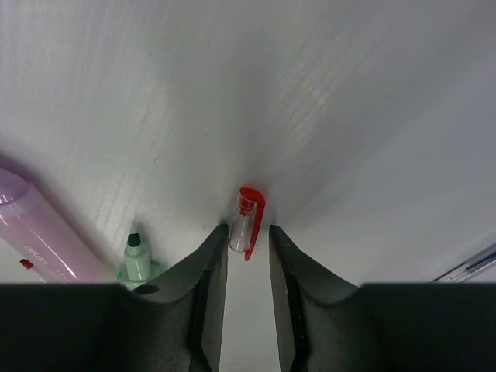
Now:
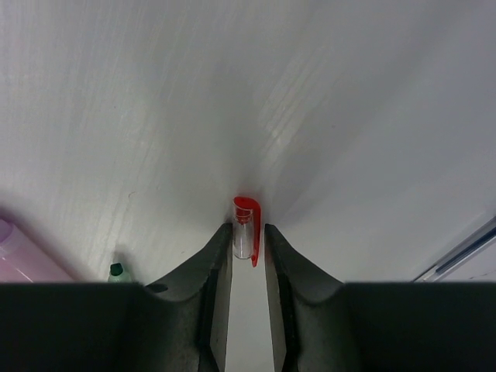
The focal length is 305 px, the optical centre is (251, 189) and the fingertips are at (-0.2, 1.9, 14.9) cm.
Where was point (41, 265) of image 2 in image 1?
[56, 229]
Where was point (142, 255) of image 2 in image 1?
[162, 228]
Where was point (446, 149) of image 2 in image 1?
out of view
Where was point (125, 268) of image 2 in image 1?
[143, 240]
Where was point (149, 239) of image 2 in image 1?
[170, 211]
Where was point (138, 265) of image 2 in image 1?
[156, 238]
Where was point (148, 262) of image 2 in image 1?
[167, 236]
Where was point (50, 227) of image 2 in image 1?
[68, 188]
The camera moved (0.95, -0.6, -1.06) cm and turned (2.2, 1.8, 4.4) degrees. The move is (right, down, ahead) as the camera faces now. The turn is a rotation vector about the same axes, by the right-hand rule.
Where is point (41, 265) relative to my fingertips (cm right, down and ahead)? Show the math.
Same point in image 1: (56, 229)
Lens distortion: small
Corrected for the turn = (56, 229) rotated by (-2.2, -1.8, -4.4) degrees = (45, 258)
Parallax in y = 258 - 265 = -7 px, too small to triangulate
Depth by eye ≈ 13.3 cm
Right of the camera ≈ -9.3 cm
Down from the camera ≈ 3.4 cm
Offset = (right, down, depth) - fingertips = (-9.3, 3.4, 13.3) - (-0.2, 1.9, 14.9) = (-9.1, 1.5, -1.6) cm
Would the fingertips close on that exact spot? no
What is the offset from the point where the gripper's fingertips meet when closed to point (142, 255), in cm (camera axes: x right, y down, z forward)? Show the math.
Same point in image 1: (162, 228)
Lens distortion: small
Corrected for the turn = (162, 228) rotated by (-2.2, -1.8, -4.4) degrees = (155, 248)
Parallax in x = 155 - 142 = 13 px
Pixels from centre = 155 - 251 = -96 px
Depth = (focal length * move right - pixels from centre * move ahead) / parallax = (305 * 0.95 - (-96) * (-1.06)) / 13 = (289.75 - 101.76) / 13 = 187.99 / 13 = 14.5 cm
Right of the camera = (x - centre x) * depth / focal length = (142 - 251) * 14.5 / 305 = -5.2 cm
Down from the camera = (y - centre y) * depth / focal length = (255 - 189) * 14.5 / 305 = 3.1 cm
Offset = (right, down, depth) - fingertips = (-5.2, 3.1, 14.5) - (-0.2, 1.9, 14.9) = (-5.0, 1.2, -0.4) cm
Would the fingertips close on that exact spot? no
